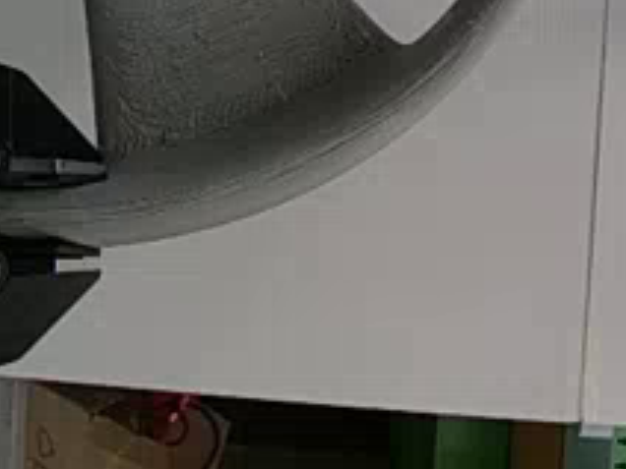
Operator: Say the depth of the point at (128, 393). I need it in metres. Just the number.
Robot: 0.784
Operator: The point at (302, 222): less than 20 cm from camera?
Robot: No
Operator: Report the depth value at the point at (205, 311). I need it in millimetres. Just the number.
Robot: 393
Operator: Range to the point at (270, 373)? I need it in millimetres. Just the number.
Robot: 388
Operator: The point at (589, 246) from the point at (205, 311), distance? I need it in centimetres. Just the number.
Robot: 23.4
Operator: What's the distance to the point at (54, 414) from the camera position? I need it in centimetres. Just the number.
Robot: 73.3
